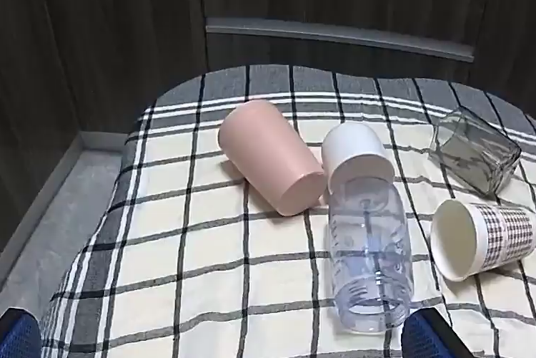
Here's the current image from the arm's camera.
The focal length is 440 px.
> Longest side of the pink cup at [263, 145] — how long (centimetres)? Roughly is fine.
12 cm.
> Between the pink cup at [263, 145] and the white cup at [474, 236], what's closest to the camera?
The white cup.
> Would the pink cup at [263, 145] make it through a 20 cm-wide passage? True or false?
True.
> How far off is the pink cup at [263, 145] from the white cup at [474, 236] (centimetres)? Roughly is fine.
21 cm.
